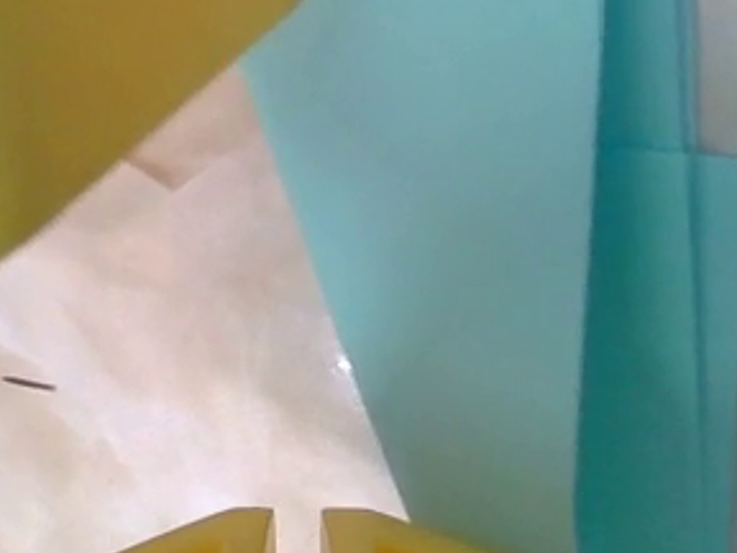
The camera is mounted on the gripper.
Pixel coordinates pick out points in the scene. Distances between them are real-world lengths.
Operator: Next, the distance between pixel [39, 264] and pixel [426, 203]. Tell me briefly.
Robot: Around 0.057 m, point to point.
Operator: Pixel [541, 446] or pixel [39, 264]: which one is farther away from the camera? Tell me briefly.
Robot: Pixel [39, 264] is further away.
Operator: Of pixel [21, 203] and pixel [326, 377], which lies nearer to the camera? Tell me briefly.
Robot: It looks like pixel [21, 203] is nearer.
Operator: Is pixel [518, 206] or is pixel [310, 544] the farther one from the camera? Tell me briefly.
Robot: Pixel [310, 544].
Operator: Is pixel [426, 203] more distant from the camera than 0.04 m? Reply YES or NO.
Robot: YES
